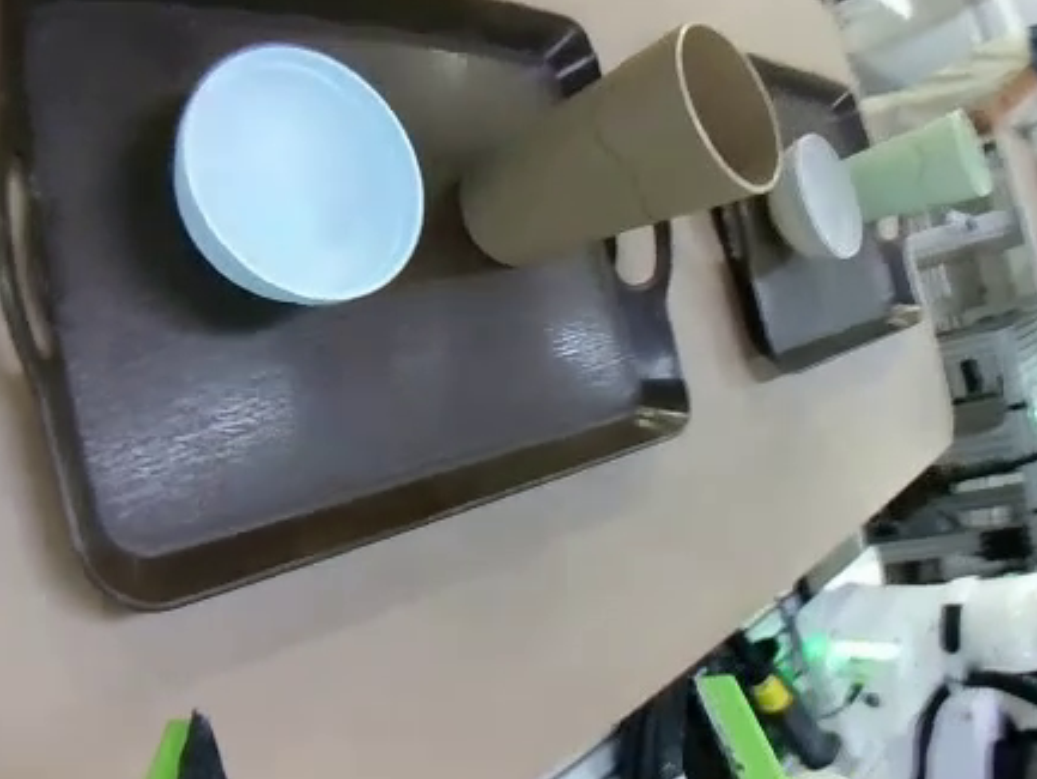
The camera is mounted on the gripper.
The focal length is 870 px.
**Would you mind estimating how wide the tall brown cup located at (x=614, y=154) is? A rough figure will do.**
about 7 centimetres

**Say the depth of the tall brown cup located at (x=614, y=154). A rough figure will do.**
about 38 centimetres

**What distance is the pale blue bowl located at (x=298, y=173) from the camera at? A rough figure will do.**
about 36 centimetres

